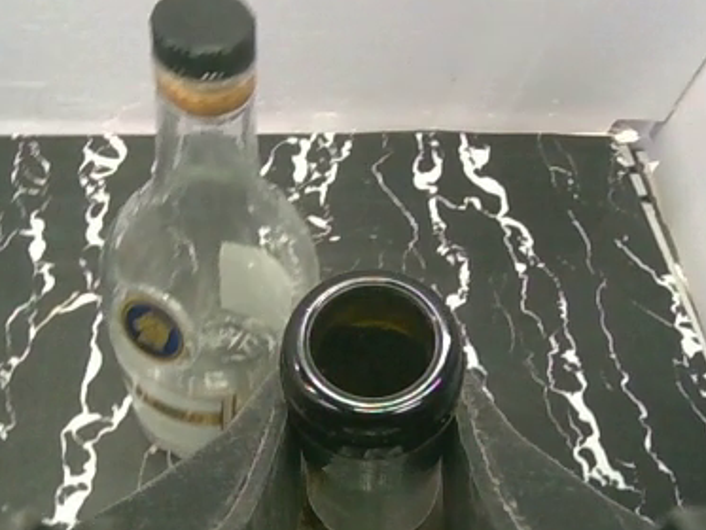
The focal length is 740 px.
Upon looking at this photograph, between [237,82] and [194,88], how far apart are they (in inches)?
0.48

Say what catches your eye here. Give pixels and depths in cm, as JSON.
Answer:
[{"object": "held bottle", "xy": [205, 286], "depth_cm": 26.9}]

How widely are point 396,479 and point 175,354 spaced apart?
178 mm

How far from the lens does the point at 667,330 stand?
48.3 centimetres

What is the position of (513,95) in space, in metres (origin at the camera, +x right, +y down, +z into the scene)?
(0.119, -0.125, 0.547)

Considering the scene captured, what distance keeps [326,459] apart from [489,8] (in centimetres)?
42.3

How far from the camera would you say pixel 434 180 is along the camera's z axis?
0.525 m

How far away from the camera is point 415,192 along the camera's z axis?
20.35 inches

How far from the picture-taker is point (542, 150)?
1.829 feet

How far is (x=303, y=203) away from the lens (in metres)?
0.497

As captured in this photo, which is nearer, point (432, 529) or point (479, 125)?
point (432, 529)

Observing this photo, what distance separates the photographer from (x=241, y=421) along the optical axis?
11.3 centimetres

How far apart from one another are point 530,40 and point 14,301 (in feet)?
1.209

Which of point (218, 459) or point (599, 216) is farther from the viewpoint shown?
point (599, 216)

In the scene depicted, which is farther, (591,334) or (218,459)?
(591,334)

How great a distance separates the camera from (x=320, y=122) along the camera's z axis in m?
0.535

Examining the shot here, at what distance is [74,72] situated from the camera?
18.64 inches

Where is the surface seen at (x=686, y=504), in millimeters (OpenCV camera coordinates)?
(193, 139, 416)
